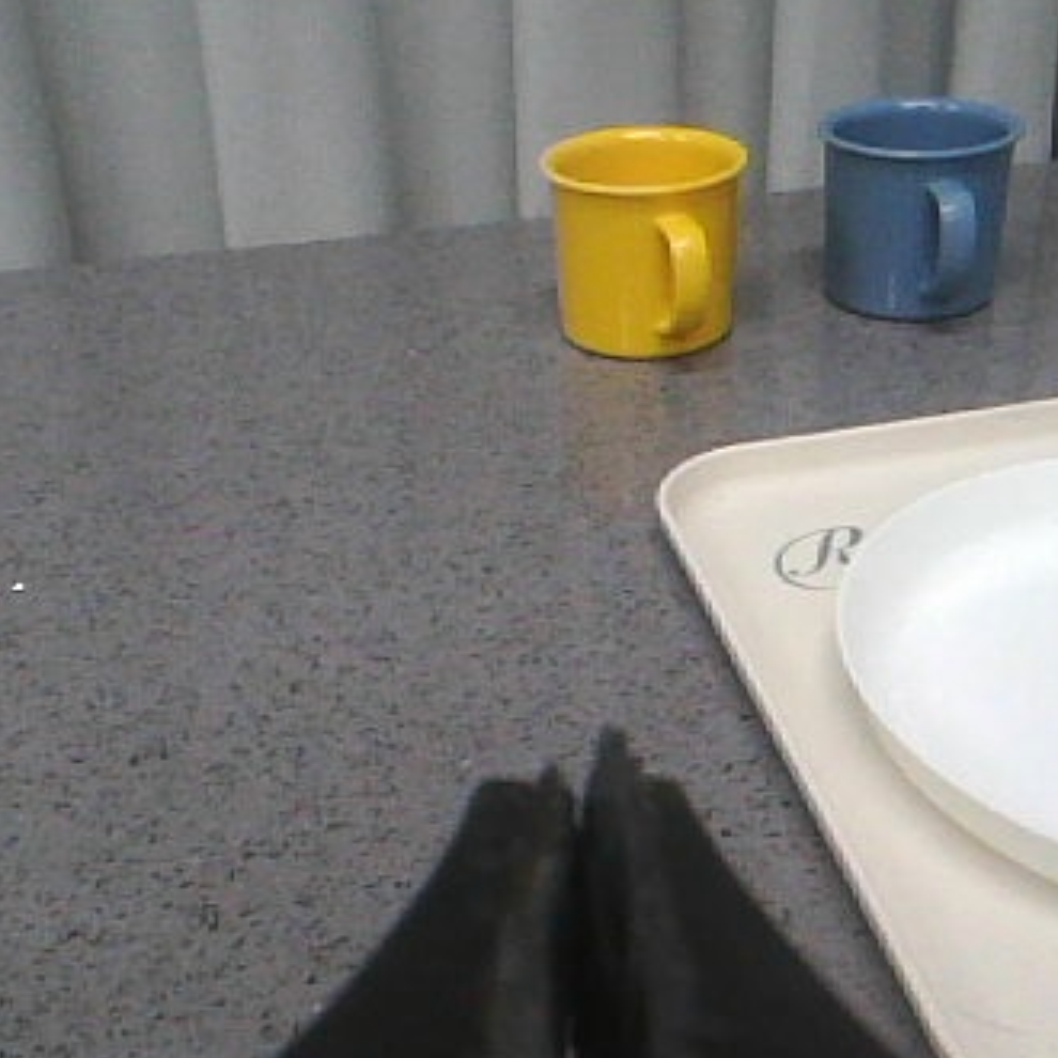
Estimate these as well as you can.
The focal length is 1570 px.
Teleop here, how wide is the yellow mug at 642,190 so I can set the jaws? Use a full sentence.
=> The true width of the yellow mug at 642,190 is 0.067 meters.
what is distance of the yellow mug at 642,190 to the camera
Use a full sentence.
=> Looking through the camera, the yellow mug at 642,190 is about 0.552 meters away.
